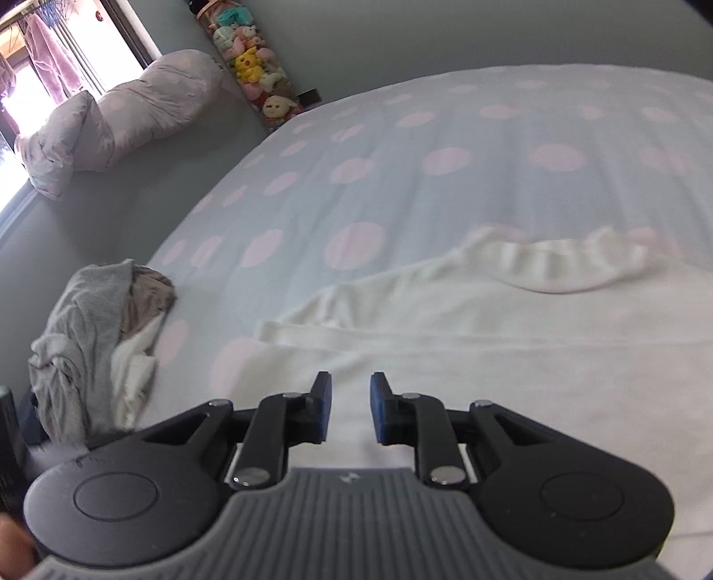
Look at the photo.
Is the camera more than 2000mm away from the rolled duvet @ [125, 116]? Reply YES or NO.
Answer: NO
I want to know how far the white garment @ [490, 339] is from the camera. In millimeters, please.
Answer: 222mm
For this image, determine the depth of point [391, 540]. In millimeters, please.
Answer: 41mm
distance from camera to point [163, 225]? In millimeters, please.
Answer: 1359mm
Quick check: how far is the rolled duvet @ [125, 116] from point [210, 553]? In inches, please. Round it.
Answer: 62in
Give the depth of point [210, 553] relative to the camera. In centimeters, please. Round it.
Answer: 4cm
